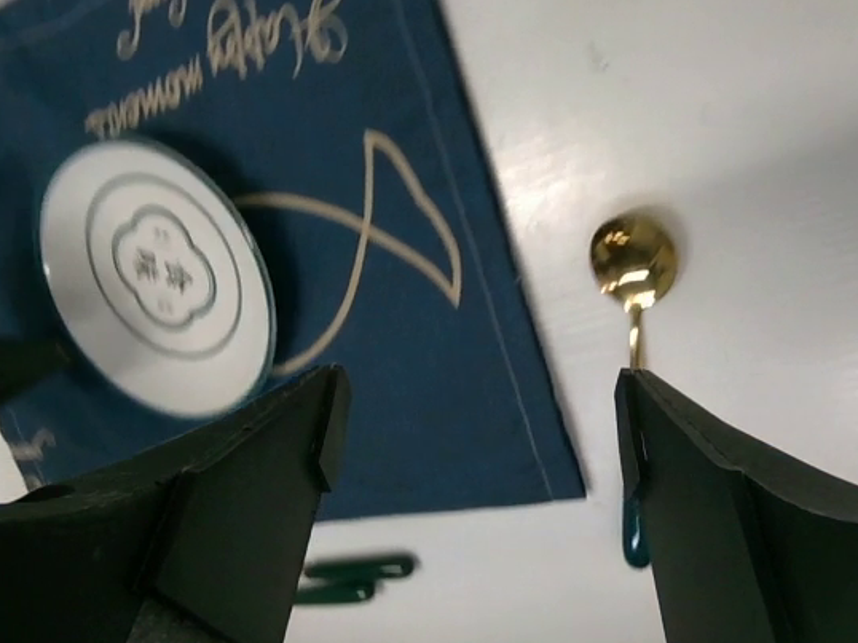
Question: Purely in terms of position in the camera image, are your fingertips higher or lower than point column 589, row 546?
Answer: higher

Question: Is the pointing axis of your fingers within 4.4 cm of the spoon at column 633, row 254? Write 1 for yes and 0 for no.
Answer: 0

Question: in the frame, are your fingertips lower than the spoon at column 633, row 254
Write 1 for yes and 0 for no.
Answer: 1

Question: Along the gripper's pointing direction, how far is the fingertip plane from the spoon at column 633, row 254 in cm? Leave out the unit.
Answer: 11.7

